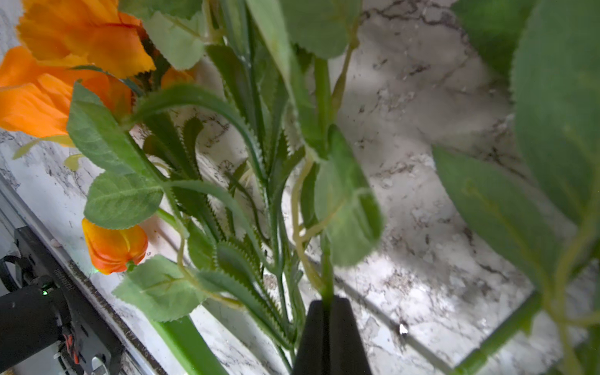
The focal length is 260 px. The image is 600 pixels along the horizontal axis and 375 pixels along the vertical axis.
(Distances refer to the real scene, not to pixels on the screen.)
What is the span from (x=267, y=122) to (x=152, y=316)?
4.63 inches

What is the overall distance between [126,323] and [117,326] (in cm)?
1.3

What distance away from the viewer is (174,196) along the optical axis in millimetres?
126

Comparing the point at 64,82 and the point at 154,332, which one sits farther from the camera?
the point at 154,332

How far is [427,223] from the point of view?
0.107 metres

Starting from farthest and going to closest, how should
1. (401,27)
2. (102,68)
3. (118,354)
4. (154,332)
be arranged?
(118,354), (154,332), (102,68), (401,27)

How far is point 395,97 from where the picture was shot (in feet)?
0.335

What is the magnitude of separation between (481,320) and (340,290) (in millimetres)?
63

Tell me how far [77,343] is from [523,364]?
1.271ft

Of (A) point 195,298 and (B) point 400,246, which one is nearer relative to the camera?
(B) point 400,246

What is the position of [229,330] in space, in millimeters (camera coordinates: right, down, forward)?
(-48, 92, 191)

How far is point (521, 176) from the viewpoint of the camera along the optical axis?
8.6 centimetres

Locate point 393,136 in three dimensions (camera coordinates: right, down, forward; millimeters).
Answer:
(41, -20, 106)

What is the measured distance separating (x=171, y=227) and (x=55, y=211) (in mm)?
195

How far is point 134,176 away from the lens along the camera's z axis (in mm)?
154

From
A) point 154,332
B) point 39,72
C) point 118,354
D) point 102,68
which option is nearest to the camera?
point 102,68

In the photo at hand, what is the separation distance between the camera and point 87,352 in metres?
0.295

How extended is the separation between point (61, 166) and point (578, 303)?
1.266 feet

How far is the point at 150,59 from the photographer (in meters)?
0.130

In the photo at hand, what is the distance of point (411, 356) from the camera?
0.124 m

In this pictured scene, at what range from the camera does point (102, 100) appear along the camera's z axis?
5.38 inches

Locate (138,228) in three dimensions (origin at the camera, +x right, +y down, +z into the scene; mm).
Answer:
(-110, 25, 191)

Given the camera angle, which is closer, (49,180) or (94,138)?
(94,138)
